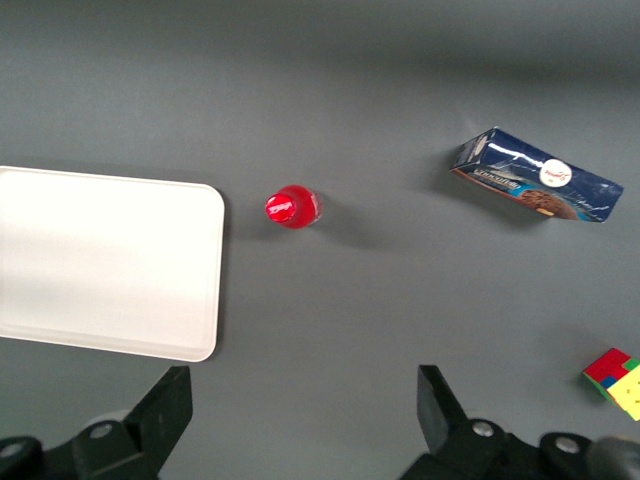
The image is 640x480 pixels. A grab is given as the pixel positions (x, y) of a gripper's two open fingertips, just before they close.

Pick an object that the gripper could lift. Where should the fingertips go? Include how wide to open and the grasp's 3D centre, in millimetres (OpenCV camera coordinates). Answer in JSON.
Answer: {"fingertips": [[293, 183], [294, 232]], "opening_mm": 51, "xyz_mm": [-32, -33, 405]}

